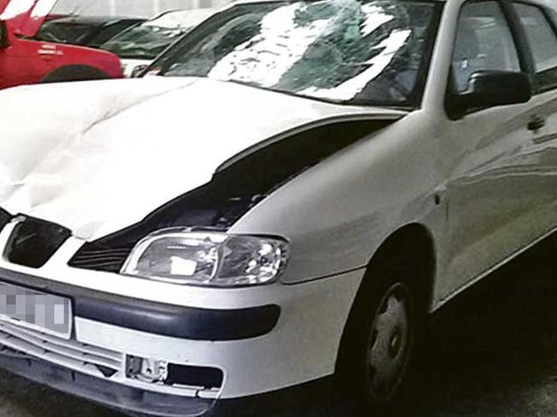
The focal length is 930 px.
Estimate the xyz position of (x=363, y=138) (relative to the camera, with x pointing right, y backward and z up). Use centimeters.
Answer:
(24, -263, 20)

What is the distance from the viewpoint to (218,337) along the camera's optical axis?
2182 mm

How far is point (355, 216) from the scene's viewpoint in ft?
8.01

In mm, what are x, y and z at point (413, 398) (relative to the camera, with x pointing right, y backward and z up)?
(439, -3035, -622)

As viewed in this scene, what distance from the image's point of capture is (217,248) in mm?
2235

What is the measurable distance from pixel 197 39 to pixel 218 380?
1893mm

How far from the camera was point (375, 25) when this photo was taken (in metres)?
3.30

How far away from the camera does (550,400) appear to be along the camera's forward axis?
10.1 feet

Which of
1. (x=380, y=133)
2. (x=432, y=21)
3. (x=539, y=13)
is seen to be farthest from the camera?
(x=539, y=13)

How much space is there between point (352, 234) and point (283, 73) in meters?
0.98

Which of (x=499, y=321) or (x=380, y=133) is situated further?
(x=499, y=321)

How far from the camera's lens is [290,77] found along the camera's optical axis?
320 centimetres

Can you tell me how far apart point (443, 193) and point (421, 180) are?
0.50ft

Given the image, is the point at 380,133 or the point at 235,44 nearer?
the point at 380,133

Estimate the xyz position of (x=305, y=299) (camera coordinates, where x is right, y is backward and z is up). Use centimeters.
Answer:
(7, -228, -22)

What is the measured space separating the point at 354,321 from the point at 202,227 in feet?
1.73

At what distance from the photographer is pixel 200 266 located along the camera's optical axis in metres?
2.23

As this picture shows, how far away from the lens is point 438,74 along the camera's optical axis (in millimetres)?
3039

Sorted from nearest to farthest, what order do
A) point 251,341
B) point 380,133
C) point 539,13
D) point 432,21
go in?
point 251,341, point 380,133, point 432,21, point 539,13

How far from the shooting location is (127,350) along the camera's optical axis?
224 cm

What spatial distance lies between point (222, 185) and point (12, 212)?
58 centimetres

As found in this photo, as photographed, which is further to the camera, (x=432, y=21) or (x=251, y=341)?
(x=432, y=21)

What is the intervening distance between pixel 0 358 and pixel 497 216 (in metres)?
1.79
